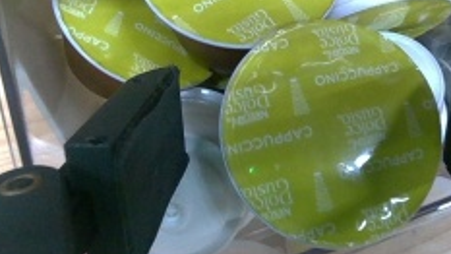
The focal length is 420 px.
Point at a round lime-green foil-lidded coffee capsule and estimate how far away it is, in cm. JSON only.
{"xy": [331, 148], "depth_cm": 9.5}
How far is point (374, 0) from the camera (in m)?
0.117
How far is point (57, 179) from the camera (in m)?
0.069
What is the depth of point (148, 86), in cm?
9.0
